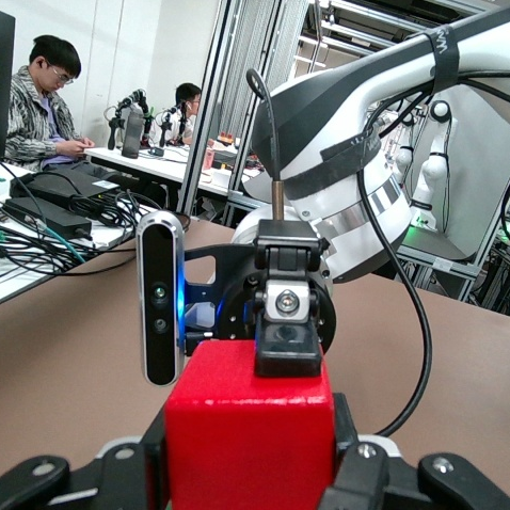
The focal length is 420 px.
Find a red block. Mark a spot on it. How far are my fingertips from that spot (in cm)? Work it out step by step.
Where the fingertips would meet: at (255, 414), depth ≈ 16.4 cm
Red block: at (251, 440), depth ≈ 11.5 cm
Forward = object depth - fingertip depth = 11.5 - 16.4 = -4.9 cm
Right of the fingertips ≈ 0.2 cm
Down from the fingertips ≈ -1.1 cm
Total distance = sqrt(forward^2 + right^2 + down^2) = sqrt((-4.9)^2 + 0.2^2 + (-1.1)^2) = 5.0 cm
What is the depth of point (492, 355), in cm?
98.3
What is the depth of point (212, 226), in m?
1.318
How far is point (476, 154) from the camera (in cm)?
234.2
